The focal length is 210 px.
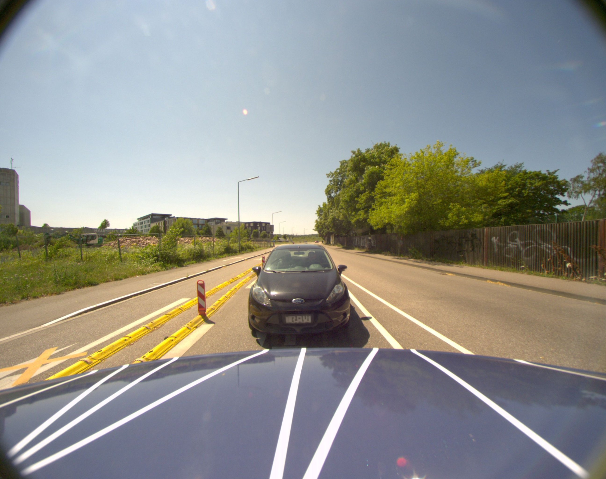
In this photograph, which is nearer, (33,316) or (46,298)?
(33,316)

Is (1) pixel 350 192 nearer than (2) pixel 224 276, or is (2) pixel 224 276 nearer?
(2) pixel 224 276

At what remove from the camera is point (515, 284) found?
7.55 m

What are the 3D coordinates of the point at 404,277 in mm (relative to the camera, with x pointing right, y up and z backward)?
(4615, -1621, -9829)

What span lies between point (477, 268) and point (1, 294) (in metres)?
18.1

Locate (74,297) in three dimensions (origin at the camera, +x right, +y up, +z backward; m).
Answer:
(-6.94, -1.69, -6.42)

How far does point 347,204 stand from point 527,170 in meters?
52.2

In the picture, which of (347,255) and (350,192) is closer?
(347,255)

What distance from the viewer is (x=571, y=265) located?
7.28m

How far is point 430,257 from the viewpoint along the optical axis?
15073 millimetres

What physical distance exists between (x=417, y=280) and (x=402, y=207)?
301 inches

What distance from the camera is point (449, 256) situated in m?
13.3

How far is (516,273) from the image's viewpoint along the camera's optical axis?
358 inches

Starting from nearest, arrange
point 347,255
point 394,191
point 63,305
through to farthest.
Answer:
point 63,305 < point 394,191 < point 347,255

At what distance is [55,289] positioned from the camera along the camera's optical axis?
21.8ft

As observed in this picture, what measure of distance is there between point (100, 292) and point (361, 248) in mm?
26569

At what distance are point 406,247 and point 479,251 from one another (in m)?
6.86

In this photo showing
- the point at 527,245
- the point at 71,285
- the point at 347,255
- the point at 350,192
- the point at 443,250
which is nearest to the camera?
the point at 71,285

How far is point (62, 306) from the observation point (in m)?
5.57

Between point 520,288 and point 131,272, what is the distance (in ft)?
50.1

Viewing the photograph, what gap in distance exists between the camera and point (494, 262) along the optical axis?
10.5m

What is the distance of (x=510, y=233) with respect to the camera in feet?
31.9

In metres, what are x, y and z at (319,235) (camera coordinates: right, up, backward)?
(5.09, 2.10, -69.58)
